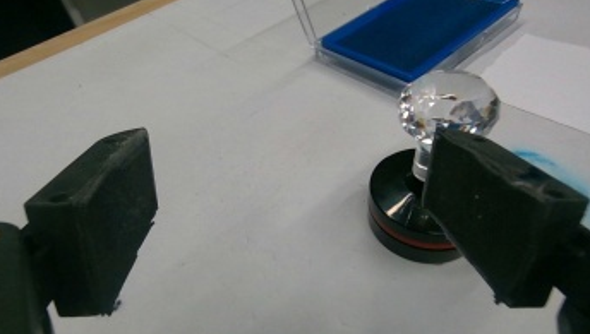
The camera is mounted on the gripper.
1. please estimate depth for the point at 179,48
About 33.6 centimeters.
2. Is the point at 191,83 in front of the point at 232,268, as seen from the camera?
No.
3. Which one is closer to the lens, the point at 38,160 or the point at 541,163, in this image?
The point at 541,163.
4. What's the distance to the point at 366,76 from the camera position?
About 26.6 centimeters.
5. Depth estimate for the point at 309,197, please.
About 20.1 centimeters.
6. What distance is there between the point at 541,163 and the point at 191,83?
About 23.9 centimeters.
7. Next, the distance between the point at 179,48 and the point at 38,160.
About 15.4 centimeters.
